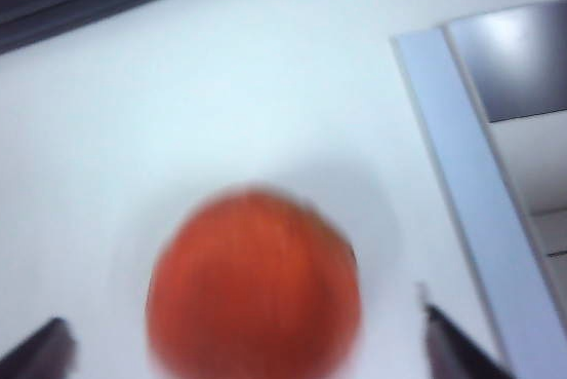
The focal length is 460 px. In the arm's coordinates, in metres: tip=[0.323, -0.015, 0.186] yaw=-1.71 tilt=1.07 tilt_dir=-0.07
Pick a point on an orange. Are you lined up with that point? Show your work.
Orange: pixel (254, 282)
Going straight down, the gripper lands at: (272, 358)
Offset right in the picture ≈ -0.006 m
Offset up in the picture ≈ 0.020 m
Picture right, in the arm's axes = (cos(yaw), sin(yaw)) = (cos(-1.71), sin(-1.71)) = (-0.139, -0.990)
Picture up, in the arm's axes = (-sin(yaw), cos(yaw)) = (0.990, -0.139)
Move = offset right × picture right + offset up × picture up = -0.006 × (-0.139, -0.990) + 0.020 × (0.990, -0.139) = (0.021, 0.003) m
Target = tip + move = (0.323, -0.015) + (0.021, 0.003) = (0.344, -0.012) m
Distance to move = √(0.021² + 0.003²) = 0.021 m
Lined up (within 0.02 m)? 0.021 ≥ 0.02, so no
